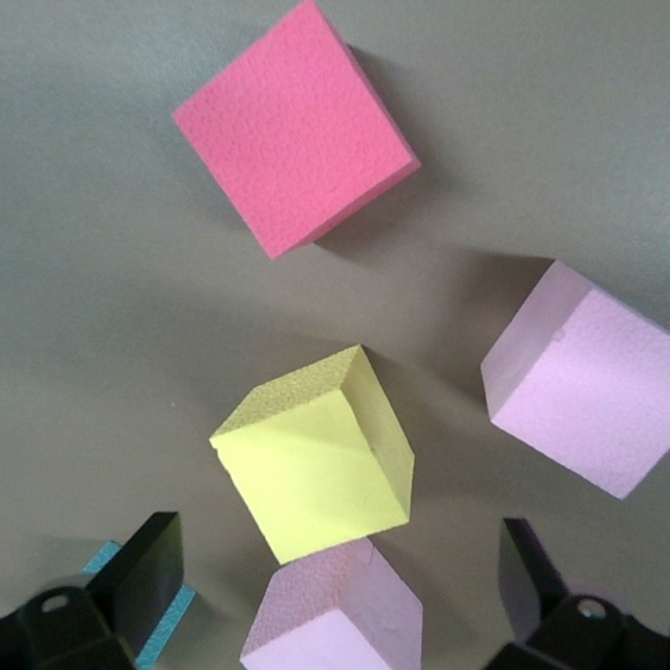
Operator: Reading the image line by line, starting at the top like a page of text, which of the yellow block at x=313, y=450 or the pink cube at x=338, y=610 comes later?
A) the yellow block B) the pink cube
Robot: B
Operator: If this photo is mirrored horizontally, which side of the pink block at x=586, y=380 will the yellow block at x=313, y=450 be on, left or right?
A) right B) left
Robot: A
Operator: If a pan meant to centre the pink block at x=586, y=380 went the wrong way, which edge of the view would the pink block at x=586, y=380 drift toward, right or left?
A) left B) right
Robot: B
